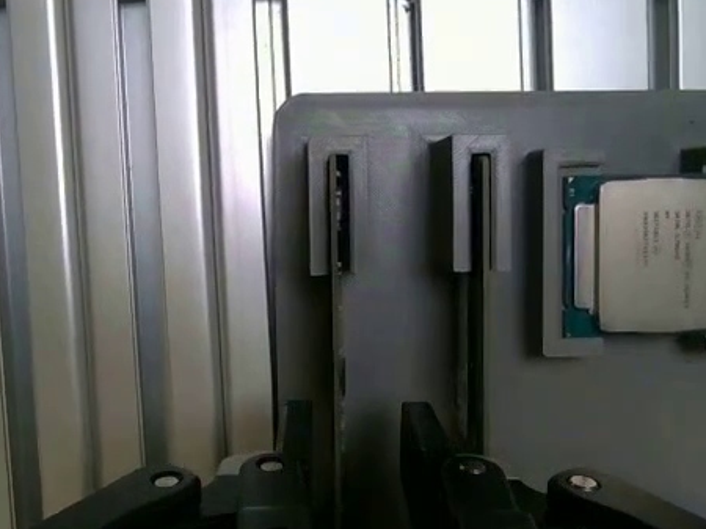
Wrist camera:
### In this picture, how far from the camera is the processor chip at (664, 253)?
0.174 meters.

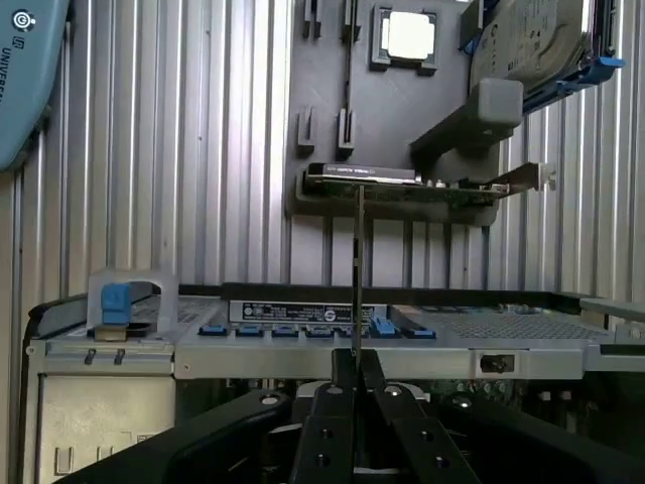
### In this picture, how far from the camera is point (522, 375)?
0.221 meters.

